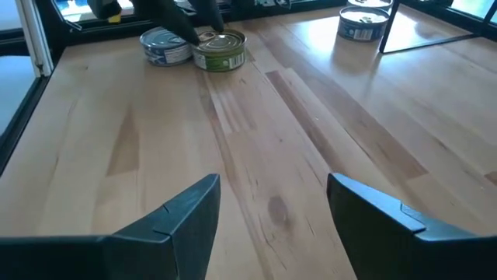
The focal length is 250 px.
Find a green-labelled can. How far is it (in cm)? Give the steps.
Location: (220, 50)
Endpoints: (192, 50), (245, 50)
Span in the image = 245 - 192 = 53 px
Real span ≈ 7.8 cm
Distance from the camera = focal length × real span / span in the image = 250 × 7.8 / 53 = 36.8 cm
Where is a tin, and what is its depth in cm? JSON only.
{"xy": [168, 50], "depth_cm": 38.2}
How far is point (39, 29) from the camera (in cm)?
40.2
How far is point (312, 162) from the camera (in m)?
0.25
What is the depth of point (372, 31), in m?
0.43
